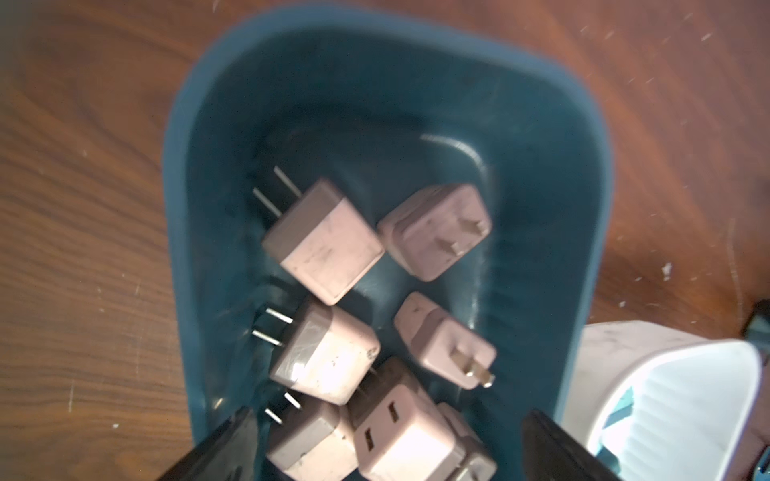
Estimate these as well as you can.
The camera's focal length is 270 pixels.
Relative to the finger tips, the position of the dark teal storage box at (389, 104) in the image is higher.
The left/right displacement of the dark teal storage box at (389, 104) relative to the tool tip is 0.002 metres to the right.
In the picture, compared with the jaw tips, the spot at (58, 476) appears lower.
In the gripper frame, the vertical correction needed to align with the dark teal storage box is 0.087 metres up.
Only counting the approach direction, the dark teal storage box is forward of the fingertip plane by 0.080 metres.
